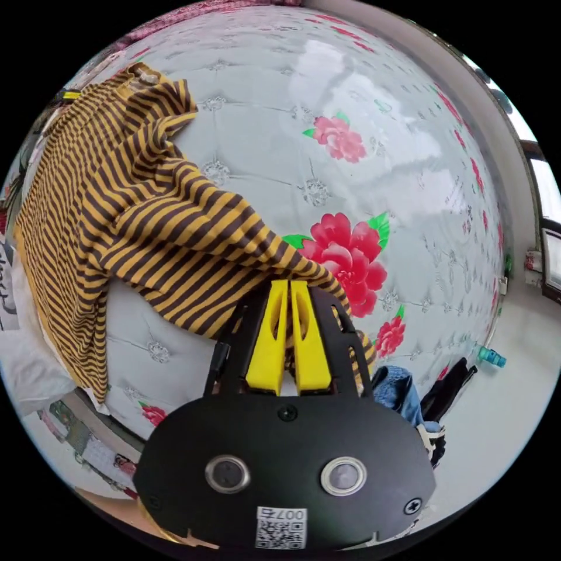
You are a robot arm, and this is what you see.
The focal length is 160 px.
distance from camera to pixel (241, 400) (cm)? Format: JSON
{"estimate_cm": 4.7}
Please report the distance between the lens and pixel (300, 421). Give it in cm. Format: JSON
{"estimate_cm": 4.1}
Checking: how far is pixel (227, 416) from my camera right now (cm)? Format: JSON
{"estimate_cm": 4.2}
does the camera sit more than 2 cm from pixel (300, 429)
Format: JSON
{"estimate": true}
